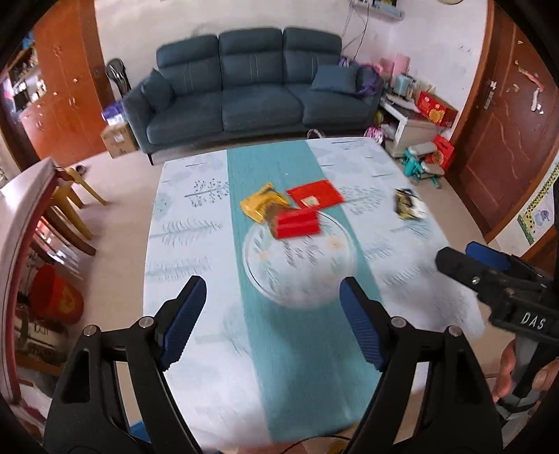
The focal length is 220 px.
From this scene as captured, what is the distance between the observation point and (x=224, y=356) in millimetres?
276

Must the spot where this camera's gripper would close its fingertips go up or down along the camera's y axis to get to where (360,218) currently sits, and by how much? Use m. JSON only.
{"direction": "up", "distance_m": 0.040}

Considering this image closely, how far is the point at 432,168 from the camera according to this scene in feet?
4.71

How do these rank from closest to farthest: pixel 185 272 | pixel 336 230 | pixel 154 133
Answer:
pixel 185 272, pixel 336 230, pixel 154 133

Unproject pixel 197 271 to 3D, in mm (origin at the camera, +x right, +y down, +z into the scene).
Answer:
(-140, 91, 363)

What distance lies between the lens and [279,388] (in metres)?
0.25

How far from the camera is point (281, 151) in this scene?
577 mm

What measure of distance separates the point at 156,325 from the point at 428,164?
6.479ft

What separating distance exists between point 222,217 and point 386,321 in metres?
0.40

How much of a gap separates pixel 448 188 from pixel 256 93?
6.244 feet

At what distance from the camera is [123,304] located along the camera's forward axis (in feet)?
2.97

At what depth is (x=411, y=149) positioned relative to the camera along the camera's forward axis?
147.6cm

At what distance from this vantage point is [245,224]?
0.43 meters

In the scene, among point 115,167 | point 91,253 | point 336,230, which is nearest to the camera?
point 336,230

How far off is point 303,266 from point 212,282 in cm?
16.0

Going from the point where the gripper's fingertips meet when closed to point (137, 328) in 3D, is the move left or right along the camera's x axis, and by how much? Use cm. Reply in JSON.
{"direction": "left", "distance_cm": 5.9}

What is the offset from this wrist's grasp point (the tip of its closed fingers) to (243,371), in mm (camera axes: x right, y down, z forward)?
(-47, 191, 132)

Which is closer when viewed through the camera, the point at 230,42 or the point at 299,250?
the point at 299,250

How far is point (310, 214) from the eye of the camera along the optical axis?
385 mm

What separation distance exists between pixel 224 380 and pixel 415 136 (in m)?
2.04

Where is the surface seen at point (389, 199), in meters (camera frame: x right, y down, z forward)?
(0.280, -0.052, 0.473)

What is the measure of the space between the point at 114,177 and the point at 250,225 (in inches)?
71.78

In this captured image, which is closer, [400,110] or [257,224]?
[257,224]

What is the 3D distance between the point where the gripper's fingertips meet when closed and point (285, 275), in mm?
239

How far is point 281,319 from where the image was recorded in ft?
1.03

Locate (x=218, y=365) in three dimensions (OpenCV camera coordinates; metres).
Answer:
(-0.085, 0.222, 0.265)
